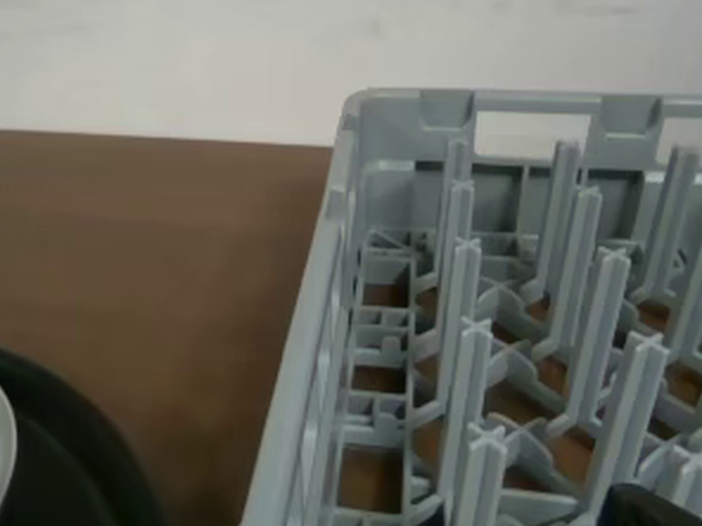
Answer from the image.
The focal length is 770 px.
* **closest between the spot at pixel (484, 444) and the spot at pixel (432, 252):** The spot at pixel (484, 444)
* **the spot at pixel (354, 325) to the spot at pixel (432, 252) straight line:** 9.4 cm
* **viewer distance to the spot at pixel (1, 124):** 65.0 cm
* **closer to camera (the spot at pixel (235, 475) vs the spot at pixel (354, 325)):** The spot at pixel (235, 475)
